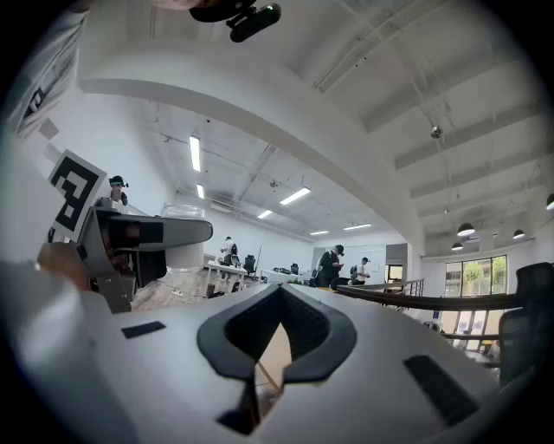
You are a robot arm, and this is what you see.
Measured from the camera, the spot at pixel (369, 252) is 5.41 m away.
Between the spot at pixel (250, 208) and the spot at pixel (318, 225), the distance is 3.94 m.
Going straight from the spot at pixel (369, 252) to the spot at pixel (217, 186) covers 7.39 m.
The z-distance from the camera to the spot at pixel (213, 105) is 0.81 m.
